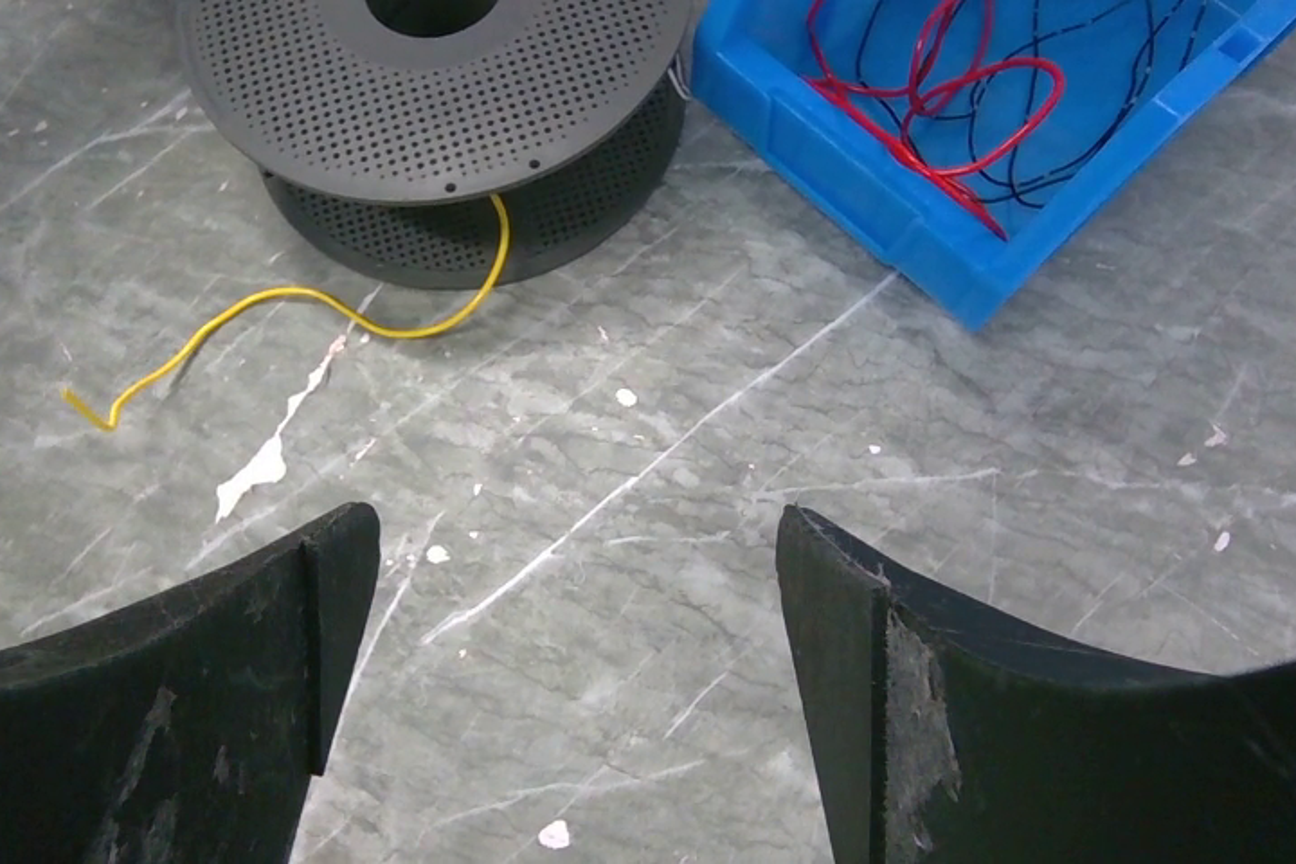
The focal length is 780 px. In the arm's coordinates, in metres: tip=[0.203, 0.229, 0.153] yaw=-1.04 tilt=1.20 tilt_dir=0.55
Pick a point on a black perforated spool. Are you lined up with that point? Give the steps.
Black perforated spool: pixel (425, 247)
Going straight down, the gripper lands at: (611, 608)
Gap right in the picture ~ -0.079 m
Gap up in the picture ~ 0.151 m
Picture right, in the arm's axes = (cos(yaw), sin(yaw)) = (cos(-1.04), sin(-1.04)) = (0.506, -0.862)
Picture up, in the arm's axes = (-sin(yaw), cos(yaw)) = (0.862, 0.506)
Move = gap right * picture right + gap up * picture up = -0.079 * (0.506, -0.862) + 0.151 * (0.862, 0.506) = (0.090, 0.145) m
New position = tip + move = (0.203, 0.229) + (0.090, 0.145) = (0.293, 0.374) m
Length of the move = sqrt(0.090**2 + 0.145**2) = 0.171 m
Lined up (within 0.02 m)? 0.171 >= 0.02, so no
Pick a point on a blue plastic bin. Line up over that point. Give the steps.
Blue plastic bin: pixel (918, 233)
Going straight down, the gripper lands at: (611, 608)
Gap right in the picture ~ 0.109 m
Gap up in the picture ~ 0.121 m
Picture right, in the arm's axes = (cos(yaw), sin(yaw)) = (cos(-1.04), sin(-1.04)) = (0.506, -0.862)
Picture up, in the arm's axes = (-sin(yaw), cos(yaw)) = (0.862, 0.506)
Move = gap right * picture right + gap up * picture up = 0.109 * (0.506, -0.862) + 0.121 * (0.862, 0.506) = (0.159, -0.033) m
New position = tip + move = (0.203, 0.229) + (0.159, -0.033) = (0.362, 0.196) m
Length of the move = sqrt(0.159**2 + (-0.033)**2) = 0.162 m
Lined up already (within 0.02 m)? 0.162 >= 0.02, so no
